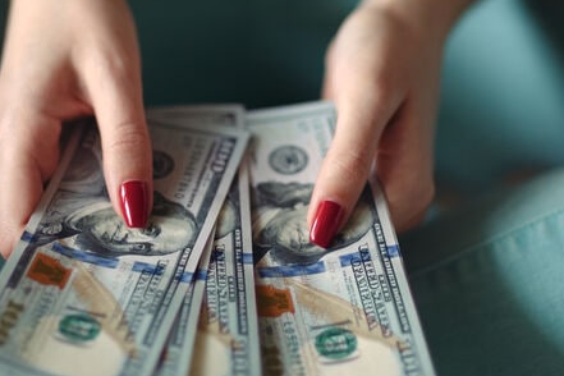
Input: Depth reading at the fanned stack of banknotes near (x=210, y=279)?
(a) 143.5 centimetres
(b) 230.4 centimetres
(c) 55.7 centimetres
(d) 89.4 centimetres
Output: c
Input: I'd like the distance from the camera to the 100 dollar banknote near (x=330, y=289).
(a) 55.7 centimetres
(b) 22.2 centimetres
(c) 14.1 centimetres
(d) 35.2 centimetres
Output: a
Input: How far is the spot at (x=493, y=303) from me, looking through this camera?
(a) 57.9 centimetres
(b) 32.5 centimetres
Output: a
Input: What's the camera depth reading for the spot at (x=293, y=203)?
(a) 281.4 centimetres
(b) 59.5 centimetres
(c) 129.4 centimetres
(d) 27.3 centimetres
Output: b
